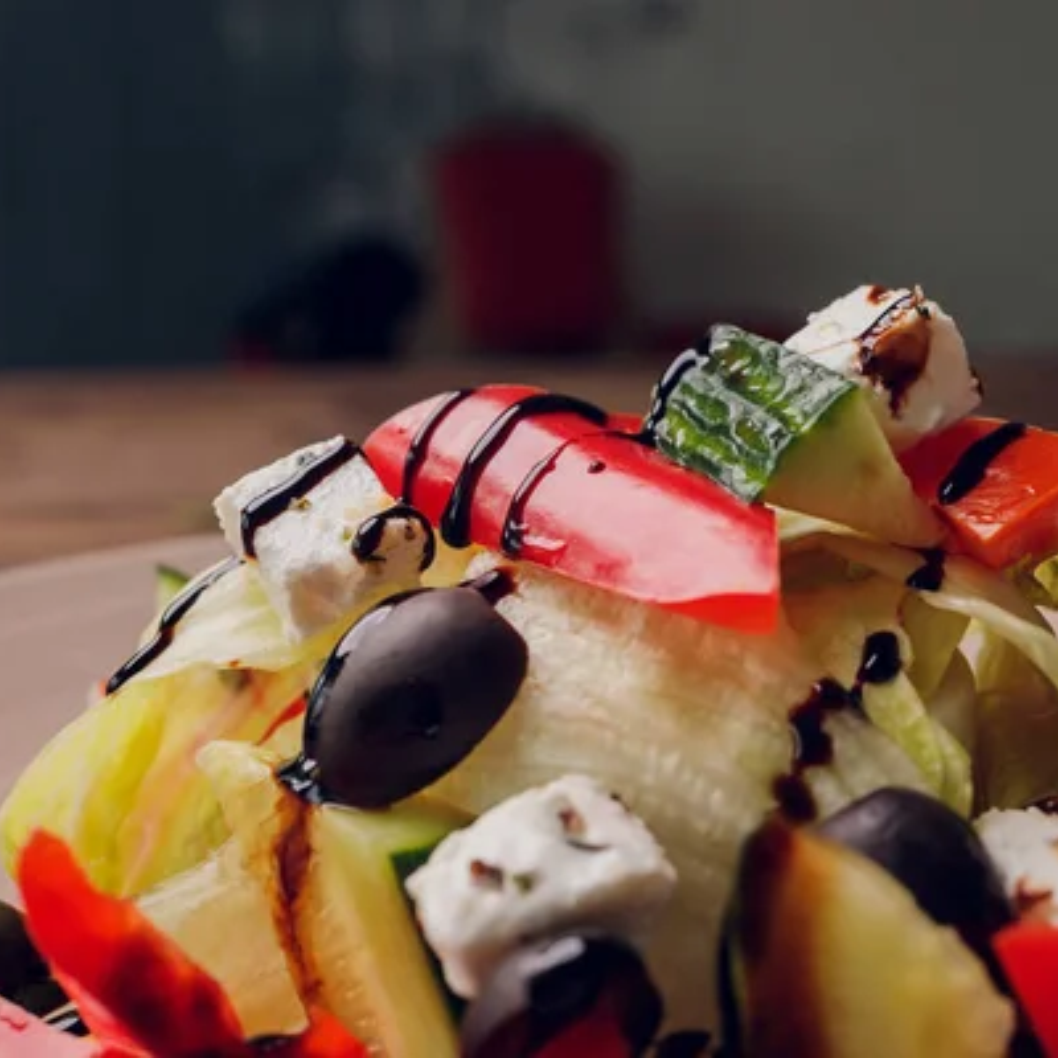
Side to side, the width of the black olive at (408,694) is about 0.016 m.
The longest side of the black olive at (408,694) is approximately 0.023 m.
The longest measurement of the red bell pepper slice at (591,503) is around 0.042 m.
Looking through the camera, the red bell pepper slice at (591,503) is about 0.267 m away.
The true width of the red bell pepper slice at (591,503) is 0.017 m.
Along the camera's viewing axis, the black olive at (408,694) is 0.247 m out.
